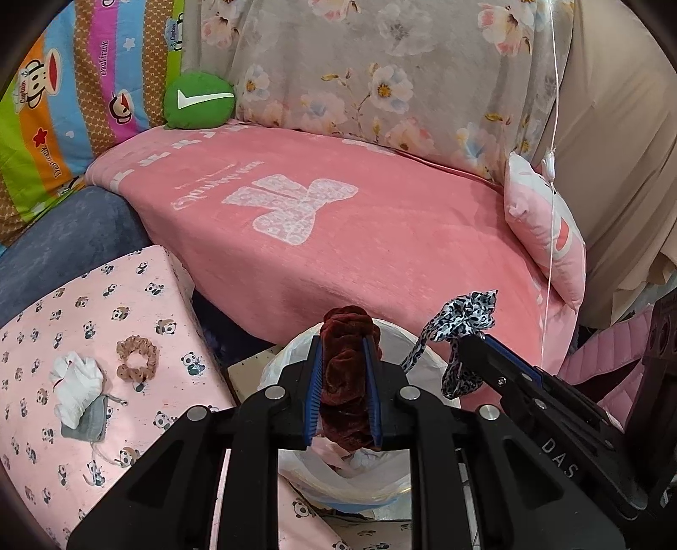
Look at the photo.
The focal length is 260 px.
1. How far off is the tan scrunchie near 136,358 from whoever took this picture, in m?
0.260 m.
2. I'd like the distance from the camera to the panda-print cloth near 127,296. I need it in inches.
12.7 in.
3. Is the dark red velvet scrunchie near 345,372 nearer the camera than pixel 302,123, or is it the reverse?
The dark red velvet scrunchie near 345,372.
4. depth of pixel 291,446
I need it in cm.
6.6 cm.
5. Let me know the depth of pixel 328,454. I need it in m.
0.383 m.
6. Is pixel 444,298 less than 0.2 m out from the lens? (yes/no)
No.
